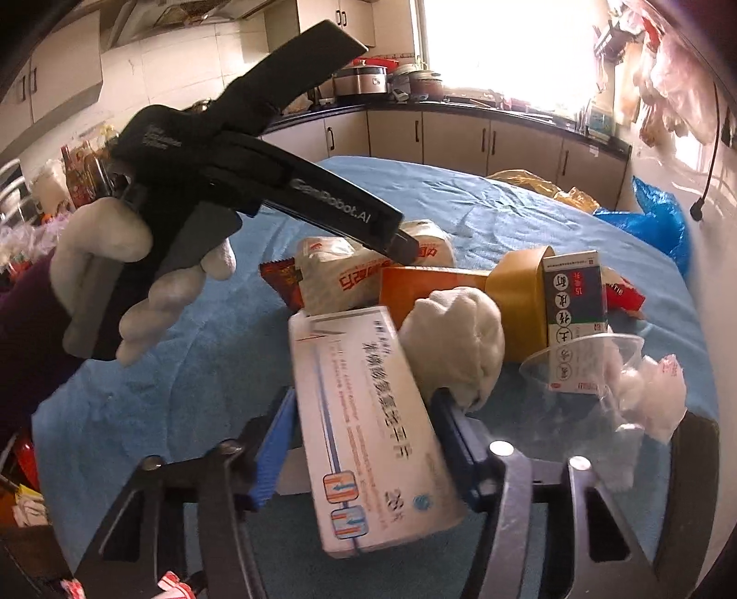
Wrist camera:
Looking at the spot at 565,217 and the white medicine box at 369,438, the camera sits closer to the white medicine box at 369,438.
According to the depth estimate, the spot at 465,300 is 11.2 cm from the camera.
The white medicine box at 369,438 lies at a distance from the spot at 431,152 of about 157.6 cm.
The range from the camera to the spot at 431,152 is 130.9 cm.
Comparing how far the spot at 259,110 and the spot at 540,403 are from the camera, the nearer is the spot at 259,110.
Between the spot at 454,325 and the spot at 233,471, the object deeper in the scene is the spot at 454,325.
